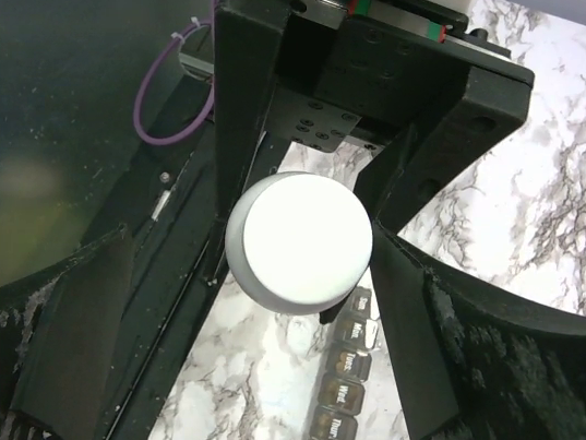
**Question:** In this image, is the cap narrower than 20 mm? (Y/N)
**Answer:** N

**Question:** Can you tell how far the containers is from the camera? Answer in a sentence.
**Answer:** The containers sits 389 mm from the camera.

